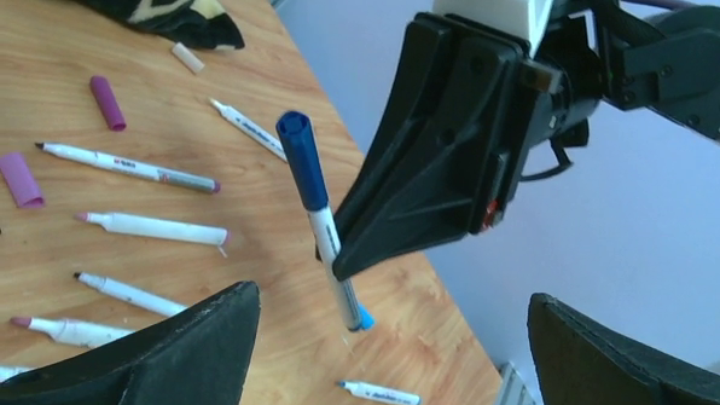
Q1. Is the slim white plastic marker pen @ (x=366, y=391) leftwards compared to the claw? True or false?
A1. true

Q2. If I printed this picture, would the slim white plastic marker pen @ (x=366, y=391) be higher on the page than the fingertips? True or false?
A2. false

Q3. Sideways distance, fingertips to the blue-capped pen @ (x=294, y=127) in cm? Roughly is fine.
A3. left 4 centimetres

